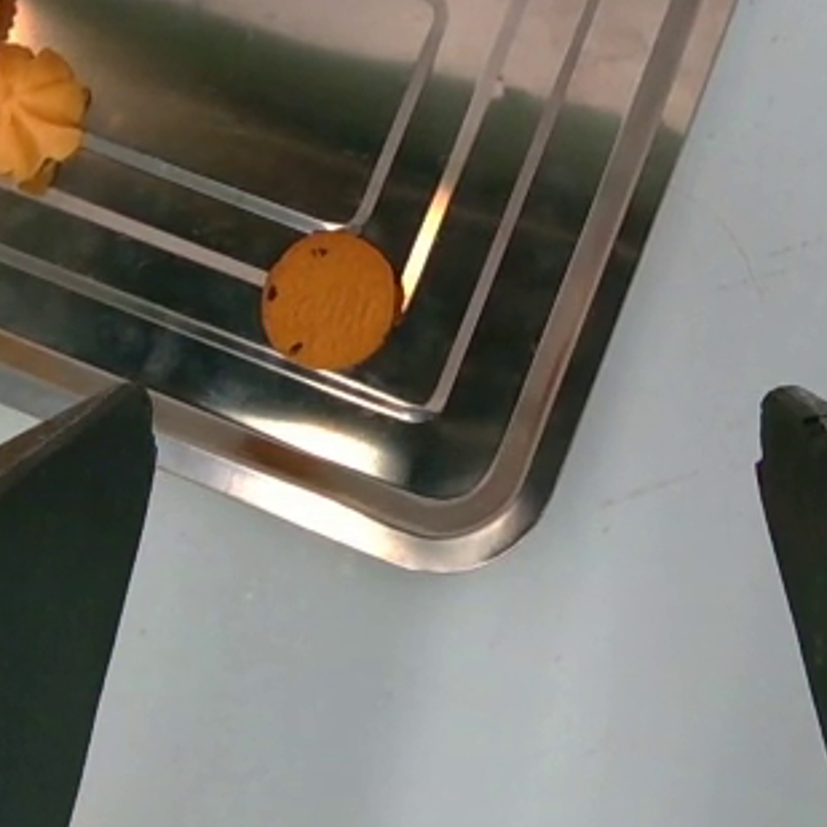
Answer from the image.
Quick check: is the round orange cookie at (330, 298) less than 3.2 inches wide?
A) No B) Yes
B
Down or up in the picture: which way must the round orange cookie go to end up at the steel tray at (432, 9)?
A) up B) down
A
